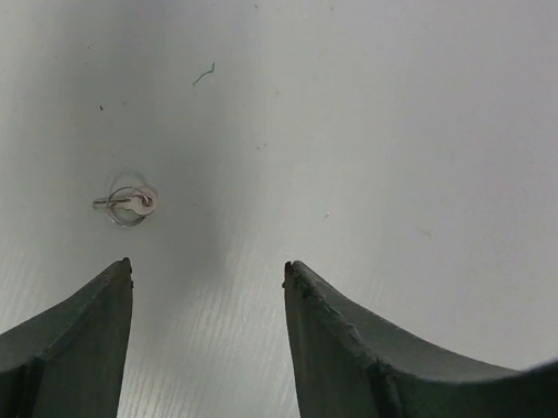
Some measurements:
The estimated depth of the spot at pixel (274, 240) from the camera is 10.8 inches.
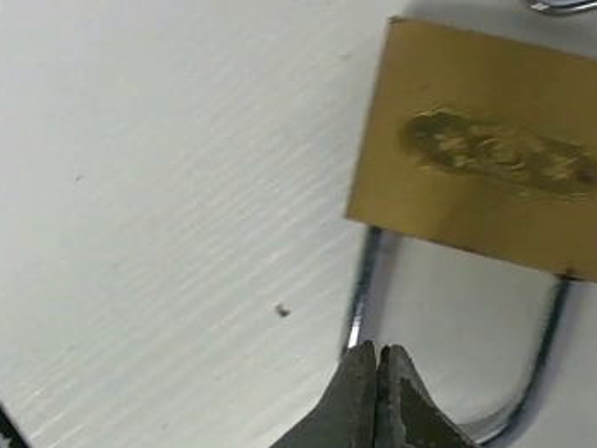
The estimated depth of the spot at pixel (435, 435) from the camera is 3.7 inches.
